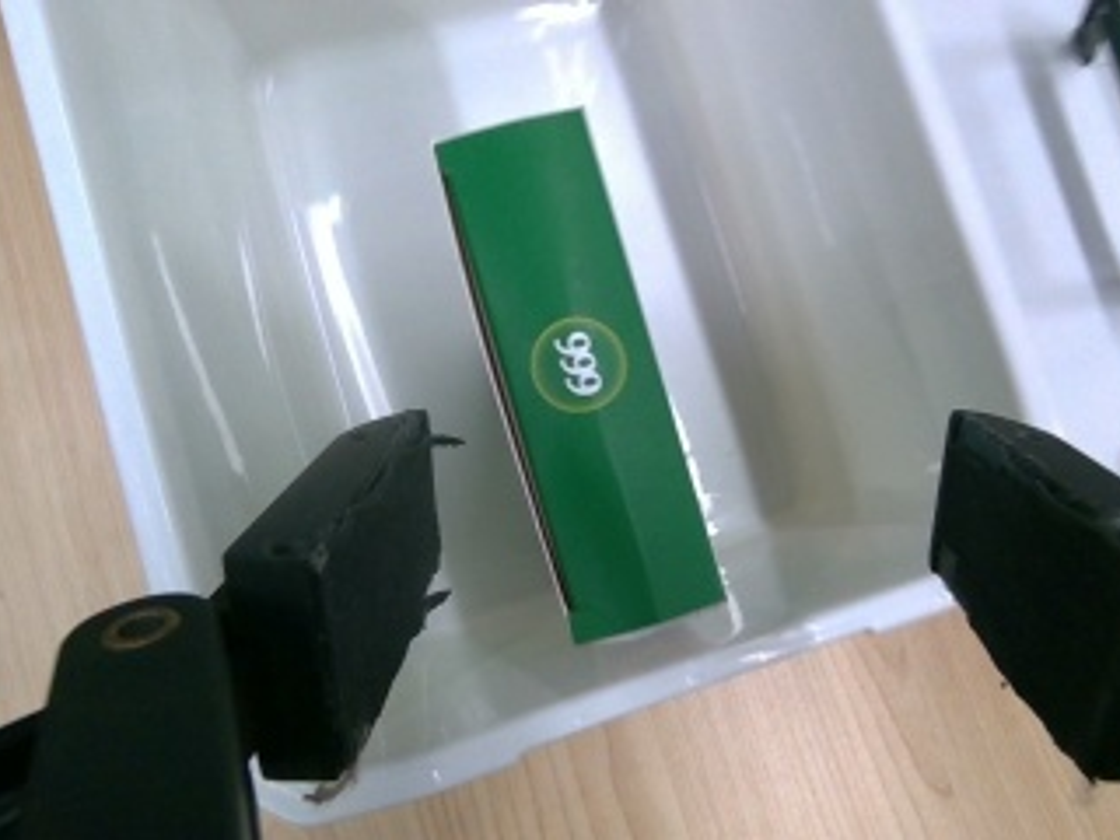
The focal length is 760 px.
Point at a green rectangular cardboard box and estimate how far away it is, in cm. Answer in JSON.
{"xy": [561, 323], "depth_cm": 13.7}
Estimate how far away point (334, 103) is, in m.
0.28
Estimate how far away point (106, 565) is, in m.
0.25
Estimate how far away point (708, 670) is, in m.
0.14
